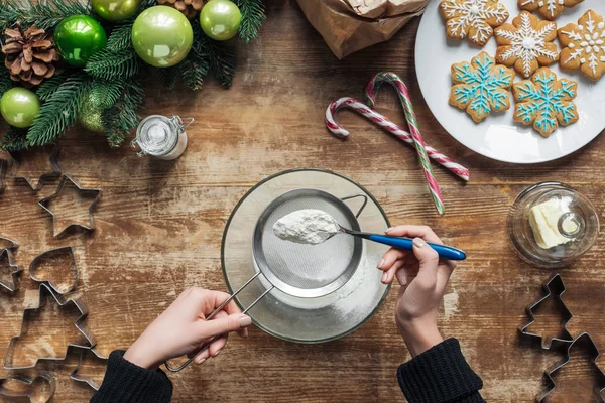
**Question:** What is the real-world size of the candy cane at (x=388, y=128) at its longest (millimeters)? Roughly is fine.
**Answer:** About 148mm.

**Question:** Can the hand, opened 59mm, get around the metal sieve at (x=299, y=257)? True or false?
**Answer:** False.

**Question:** What's the physical length of the metal cookie cutter at (x=566, y=314) (millimeters)? Roughly is fine.
**Answer:** About 75mm.

**Question:** Width of the snowflake cookie at (x=481, y=87) please. I need it in millimeters. Roughly is fine.
**Answer:** About 69mm.

**Question:** Tell me how wide the metal cookie cutter at (x=566, y=314) is. I need it in millimeters. Roughly is fine.
**Answer:** About 46mm.

**Question:** How wide is the small glass bowl at (x=573, y=215) from the gripper's point of view (millimeters)? Roughly is fine.
**Answer:** About 87mm.

**Question:** Sanity check: how long is the metal sieve at (x=299, y=257) really (millimeters)? Roughly is fine.
**Answer:** About 243mm.

